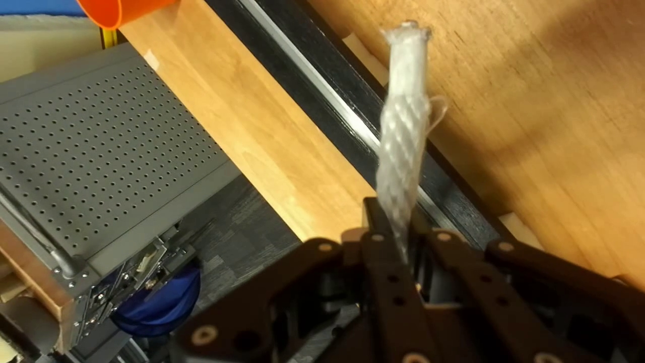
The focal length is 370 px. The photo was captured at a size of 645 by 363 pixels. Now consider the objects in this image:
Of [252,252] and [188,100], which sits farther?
[252,252]

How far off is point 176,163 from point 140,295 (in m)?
1.78

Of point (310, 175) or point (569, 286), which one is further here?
point (310, 175)

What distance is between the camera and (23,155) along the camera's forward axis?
2.733 feet

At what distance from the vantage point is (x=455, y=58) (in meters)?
0.28

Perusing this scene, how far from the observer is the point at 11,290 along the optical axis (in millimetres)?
859

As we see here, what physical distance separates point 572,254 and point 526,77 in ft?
0.52

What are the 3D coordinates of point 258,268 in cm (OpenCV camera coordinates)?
(-40.5, 52.4, 227.0)

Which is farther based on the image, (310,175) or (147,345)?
(147,345)

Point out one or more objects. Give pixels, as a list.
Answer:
- white rope (403, 126)

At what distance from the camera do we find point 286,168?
46.2 cm

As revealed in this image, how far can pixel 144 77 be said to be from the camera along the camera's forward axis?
1070 millimetres

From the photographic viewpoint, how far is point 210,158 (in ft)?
3.54

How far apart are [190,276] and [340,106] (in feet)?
8.53

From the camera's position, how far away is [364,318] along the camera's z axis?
92 mm

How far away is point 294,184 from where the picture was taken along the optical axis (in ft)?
1.54

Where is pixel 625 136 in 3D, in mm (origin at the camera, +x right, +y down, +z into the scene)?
(202, -31, 248)

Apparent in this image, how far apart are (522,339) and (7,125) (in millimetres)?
1089
